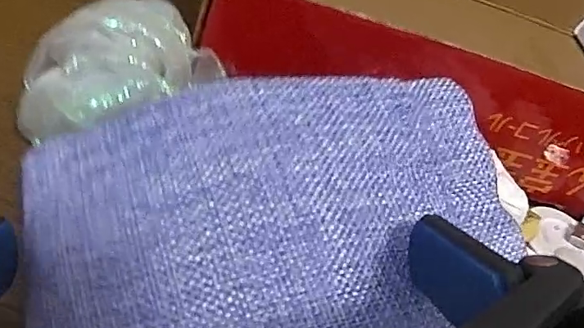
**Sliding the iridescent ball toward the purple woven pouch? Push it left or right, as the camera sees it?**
Right

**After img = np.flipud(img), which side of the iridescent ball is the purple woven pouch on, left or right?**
Right

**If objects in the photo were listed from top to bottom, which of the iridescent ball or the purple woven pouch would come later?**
The purple woven pouch

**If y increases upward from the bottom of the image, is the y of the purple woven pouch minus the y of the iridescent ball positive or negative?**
Negative

